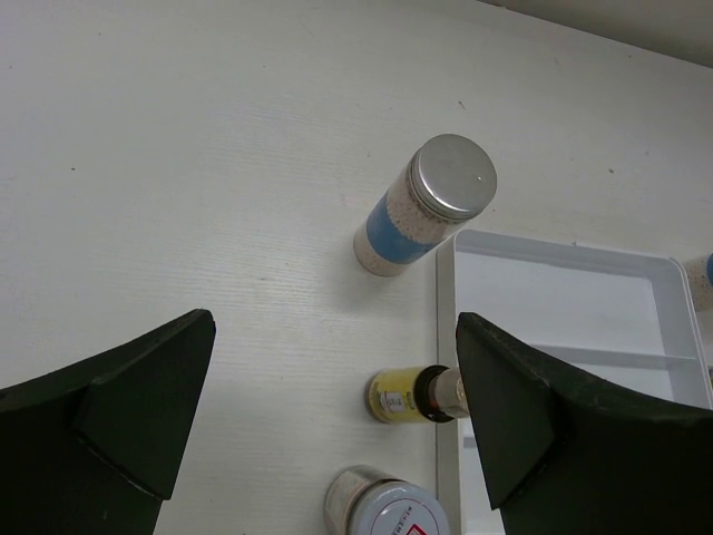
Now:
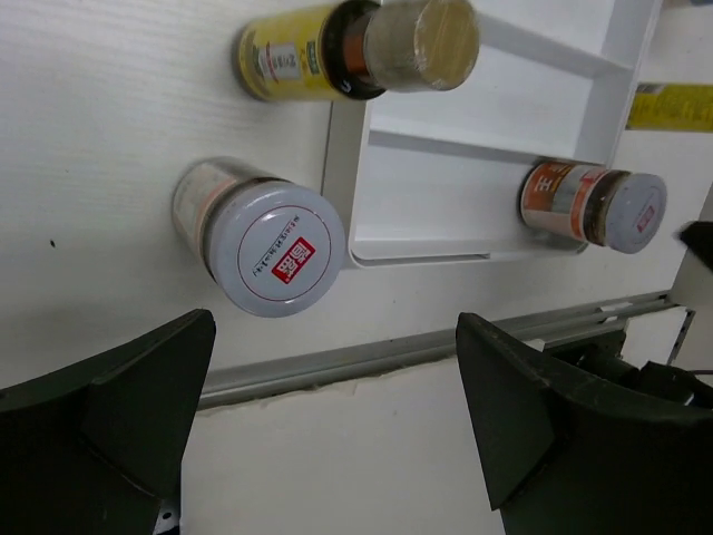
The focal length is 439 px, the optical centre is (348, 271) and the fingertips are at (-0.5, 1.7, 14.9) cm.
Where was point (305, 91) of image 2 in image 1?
[412, 418]
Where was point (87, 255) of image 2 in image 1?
out of view
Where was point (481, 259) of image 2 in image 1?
out of view
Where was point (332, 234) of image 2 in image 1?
[438, 521]
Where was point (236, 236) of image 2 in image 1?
[368, 524]
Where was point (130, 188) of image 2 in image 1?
[297, 493]
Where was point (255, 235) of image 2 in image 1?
[381, 523]
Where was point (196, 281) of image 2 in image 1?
out of view
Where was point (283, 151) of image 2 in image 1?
[402, 458]
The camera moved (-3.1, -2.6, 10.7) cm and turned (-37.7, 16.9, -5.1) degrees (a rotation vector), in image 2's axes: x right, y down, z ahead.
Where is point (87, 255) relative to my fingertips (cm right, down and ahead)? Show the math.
Match in image 1: out of view, so can't triangulate
Estimated depth: about 23.7 cm
Right of the camera = (x - centre x) * depth / focal length = (87 - 348) * 23.7 / 439 = -14.1 cm
Down from the camera = (y - centre y) * depth / focal length = (255 - 271) * 23.7 / 439 = -0.9 cm
Offset = (right, down, depth) - fingertips = (-14.1, -0.9, 23.7) - (-0.5, 1.7, 14.9) = (-13.6, -2.6, 8.8) cm
Between the fingers? no
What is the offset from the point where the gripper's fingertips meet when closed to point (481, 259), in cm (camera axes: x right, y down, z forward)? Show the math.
Match in image 1: out of view, so can't triangulate
Estimated depth: about 34.4 cm
Right of the camera = (x - centre x) * depth / focal length = (481 - 348) * 34.4 / 439 = 10.4 cm
Down from the camera = (y - centre y) * depth / focal length = (259 - 271) * 34.4 / 439 = -0.9 cm
Offset = (right, down, depth) - fingertips = (10.4, -0.9, 34.4) - (-0.5, 1.7, 14.9) = (10.9, -2.6, 19.5) cm
Between the fingers? no
